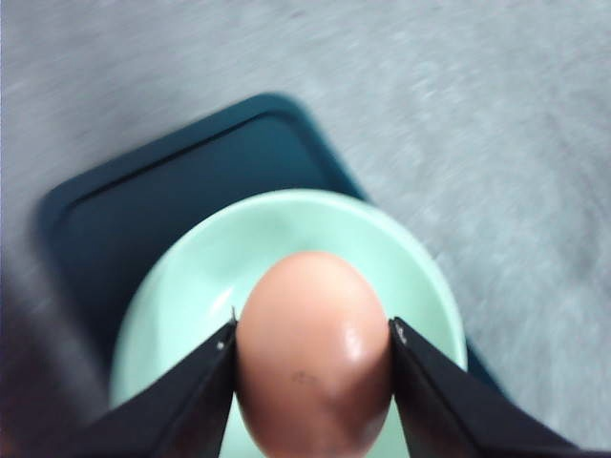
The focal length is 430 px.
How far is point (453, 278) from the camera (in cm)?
26.3
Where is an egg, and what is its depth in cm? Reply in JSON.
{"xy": [315, 388], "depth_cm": 9.5}
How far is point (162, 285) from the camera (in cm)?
17.8
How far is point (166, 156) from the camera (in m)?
0.245
